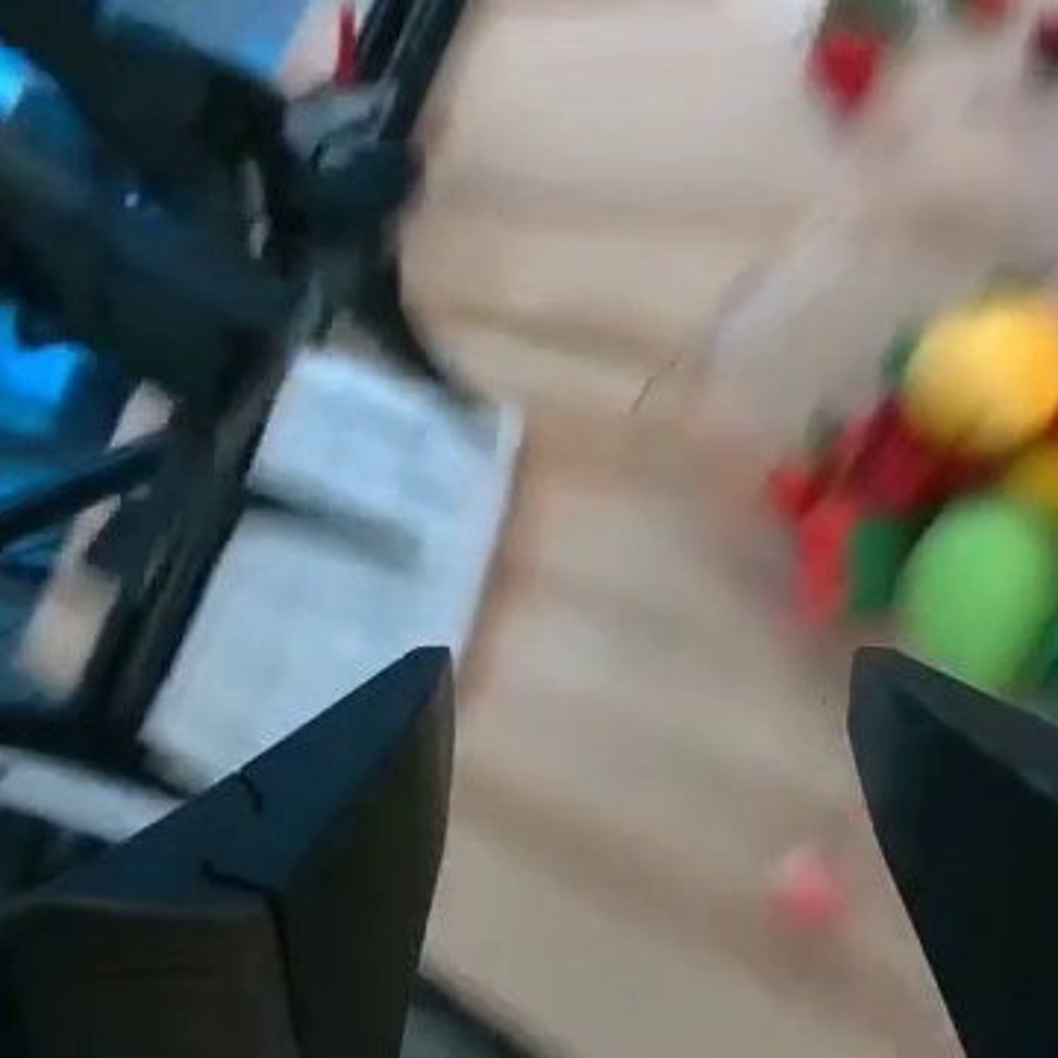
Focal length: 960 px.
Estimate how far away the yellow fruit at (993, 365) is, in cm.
31.4
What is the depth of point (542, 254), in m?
0.527
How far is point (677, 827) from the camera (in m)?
0.390
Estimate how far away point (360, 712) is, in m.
0.087
